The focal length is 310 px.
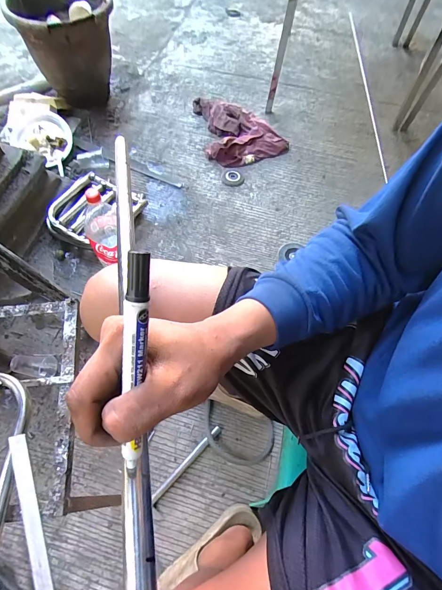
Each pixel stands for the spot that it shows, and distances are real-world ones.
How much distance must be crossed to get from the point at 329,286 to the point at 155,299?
18.3 cm

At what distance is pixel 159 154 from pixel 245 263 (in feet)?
1.92

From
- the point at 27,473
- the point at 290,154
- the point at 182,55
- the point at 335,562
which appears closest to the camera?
the point at 335,562

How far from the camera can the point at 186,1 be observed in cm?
179.4

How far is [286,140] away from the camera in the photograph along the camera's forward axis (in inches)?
49.60

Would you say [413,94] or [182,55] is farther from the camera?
[182,55]

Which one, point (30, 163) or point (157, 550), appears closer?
point (157, 550)

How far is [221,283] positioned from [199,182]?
34.86 inches

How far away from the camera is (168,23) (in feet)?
5.55

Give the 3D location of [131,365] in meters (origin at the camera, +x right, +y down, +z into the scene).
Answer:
(-0.055, 0.044, 0.184)

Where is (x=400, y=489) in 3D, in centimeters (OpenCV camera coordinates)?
(14.8, 16.2, 24.7)

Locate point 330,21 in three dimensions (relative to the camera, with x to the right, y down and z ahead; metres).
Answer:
(0.513, -1.283, 1.698)

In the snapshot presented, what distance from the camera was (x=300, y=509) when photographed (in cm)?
34.1

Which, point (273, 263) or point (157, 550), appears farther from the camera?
point (273, 263)

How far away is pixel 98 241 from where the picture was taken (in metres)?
0.78

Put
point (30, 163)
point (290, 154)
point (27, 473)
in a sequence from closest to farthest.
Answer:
point (27, 473) < point (30, 163) < point (290, 154)

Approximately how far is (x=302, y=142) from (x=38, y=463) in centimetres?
135.9

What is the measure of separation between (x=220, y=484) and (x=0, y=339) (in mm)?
706

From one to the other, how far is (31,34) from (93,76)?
21.1 cm

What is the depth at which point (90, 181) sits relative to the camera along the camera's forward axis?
109.0 centimetres

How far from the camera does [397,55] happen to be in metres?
1.62

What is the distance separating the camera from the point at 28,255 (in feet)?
3.10

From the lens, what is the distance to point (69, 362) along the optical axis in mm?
534
